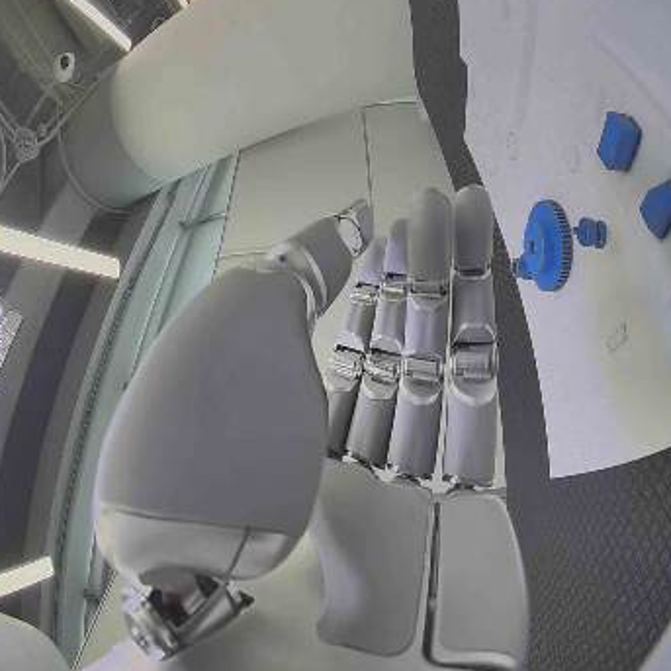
In terms of distance from the camera, does the spot at (177, 118) exceed the spot at (407, 122)?
[A] No
[B] Yes
A

Range to the spot at (531, 294)?
[A] 5.9 cm
[B] 2.9 cm
[C] 11.9 cm
[D] 23.9 cm
D

How far is the spot at (104, 87) from me, looking through this camera?
[A] 21.5 cm
[B] 40.9 cm
[C] 77.8 cm
C

